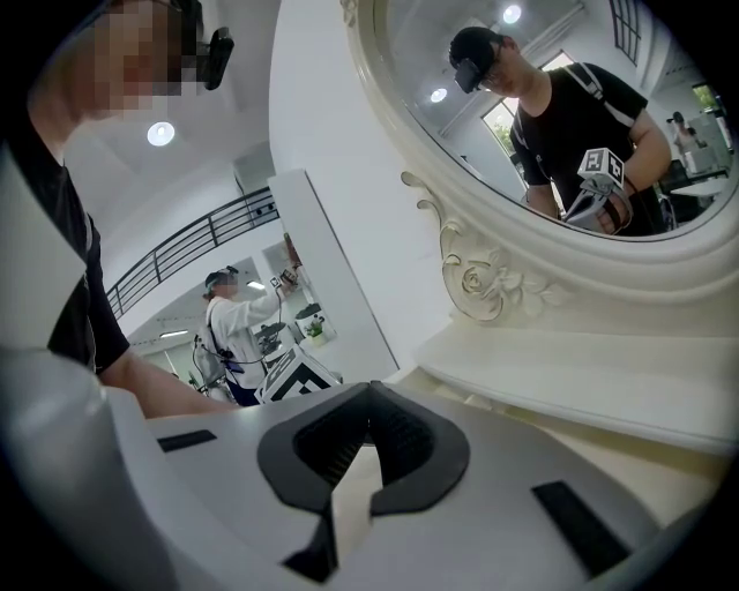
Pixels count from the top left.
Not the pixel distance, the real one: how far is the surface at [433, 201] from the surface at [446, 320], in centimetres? Around 29.6 centimetres.
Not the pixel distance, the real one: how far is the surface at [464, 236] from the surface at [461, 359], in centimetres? Around 18.9 centimetres.
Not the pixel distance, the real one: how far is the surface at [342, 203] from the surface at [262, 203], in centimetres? Around 322.2 centimetres.
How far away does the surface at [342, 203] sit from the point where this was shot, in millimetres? Around 708 millimetres.
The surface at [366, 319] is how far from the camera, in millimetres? Around 1034 millimetres.
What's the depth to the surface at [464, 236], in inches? Around 9.4 inches.
